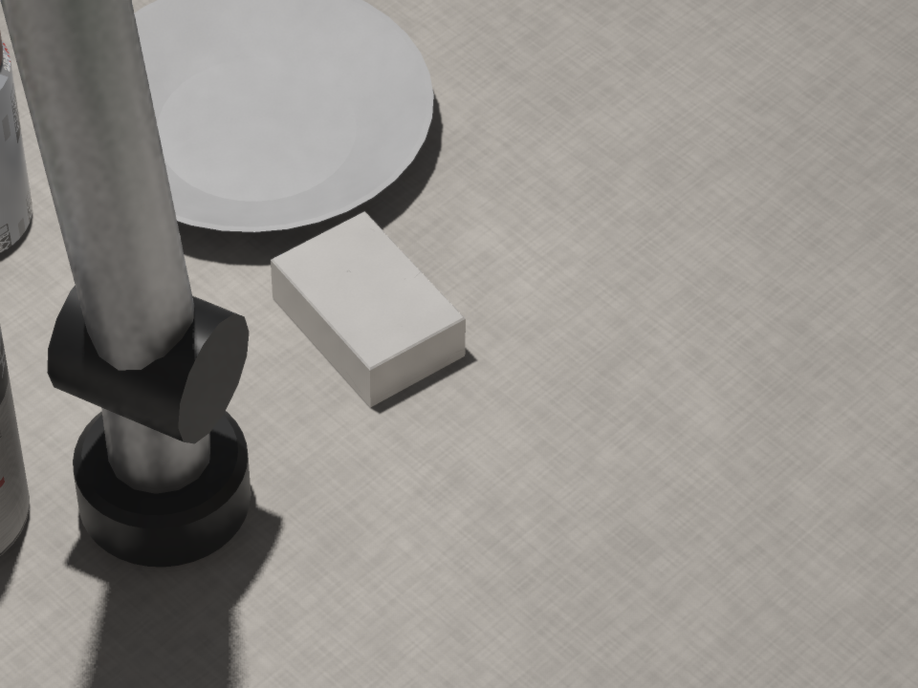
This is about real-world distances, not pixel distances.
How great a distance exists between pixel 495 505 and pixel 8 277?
0.26 m

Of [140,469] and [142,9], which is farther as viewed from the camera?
[142,9]

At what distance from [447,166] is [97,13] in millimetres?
420

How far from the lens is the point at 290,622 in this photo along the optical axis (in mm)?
1198

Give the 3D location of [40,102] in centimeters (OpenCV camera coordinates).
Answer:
(-14.5, -8.4, 100.1)

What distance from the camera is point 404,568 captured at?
121.7cm

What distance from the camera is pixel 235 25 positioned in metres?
1.41

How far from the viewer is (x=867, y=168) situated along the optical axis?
1.37m

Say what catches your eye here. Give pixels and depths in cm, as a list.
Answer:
- plate [281, 107]: 138.4 cm

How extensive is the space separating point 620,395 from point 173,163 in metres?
0.24

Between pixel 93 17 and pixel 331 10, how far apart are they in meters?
0.45

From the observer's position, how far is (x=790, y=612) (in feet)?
3.95

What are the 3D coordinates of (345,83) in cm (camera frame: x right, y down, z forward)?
(-5.5, -12.5, 139.3)

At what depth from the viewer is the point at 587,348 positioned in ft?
4.25

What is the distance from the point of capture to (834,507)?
48.81 inches

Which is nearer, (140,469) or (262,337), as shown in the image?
(140,469)

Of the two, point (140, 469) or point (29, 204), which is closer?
point (140, 469)

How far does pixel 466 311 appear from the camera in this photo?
130.8cm
